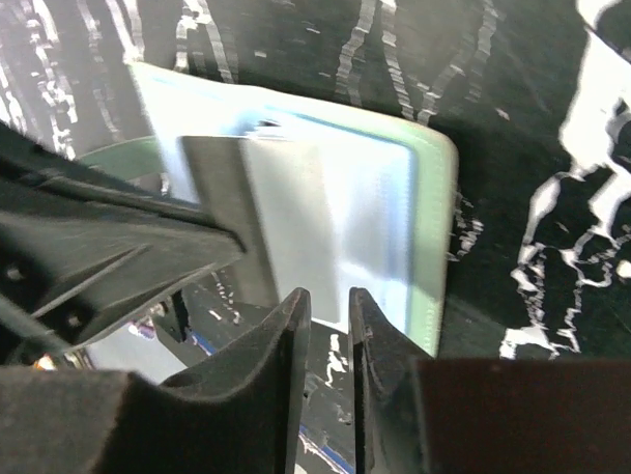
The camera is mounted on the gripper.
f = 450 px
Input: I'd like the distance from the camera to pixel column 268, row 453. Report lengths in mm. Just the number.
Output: 93
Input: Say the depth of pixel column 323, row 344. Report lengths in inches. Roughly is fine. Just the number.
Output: 9
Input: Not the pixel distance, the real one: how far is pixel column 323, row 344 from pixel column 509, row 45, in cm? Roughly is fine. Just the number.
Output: 16
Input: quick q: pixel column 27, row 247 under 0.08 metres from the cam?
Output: No
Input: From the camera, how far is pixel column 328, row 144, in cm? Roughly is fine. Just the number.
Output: 15
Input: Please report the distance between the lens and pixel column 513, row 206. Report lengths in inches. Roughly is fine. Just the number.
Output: 5
